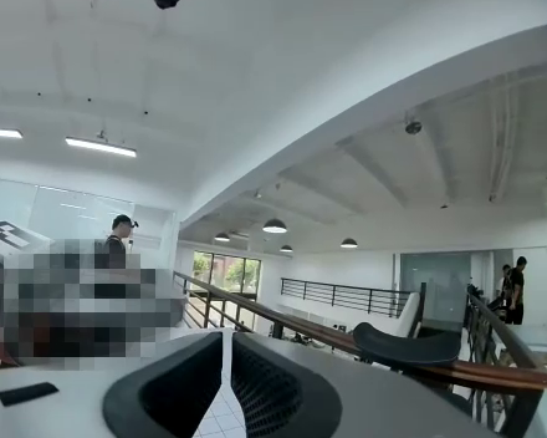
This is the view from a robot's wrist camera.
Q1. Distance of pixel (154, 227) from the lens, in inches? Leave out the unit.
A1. 152.4

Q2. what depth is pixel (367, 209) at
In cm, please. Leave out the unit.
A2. 619.8

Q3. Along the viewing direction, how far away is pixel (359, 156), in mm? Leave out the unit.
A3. 3888

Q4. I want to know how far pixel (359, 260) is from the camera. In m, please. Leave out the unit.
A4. 6.385

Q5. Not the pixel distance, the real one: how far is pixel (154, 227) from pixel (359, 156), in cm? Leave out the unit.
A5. 480.3

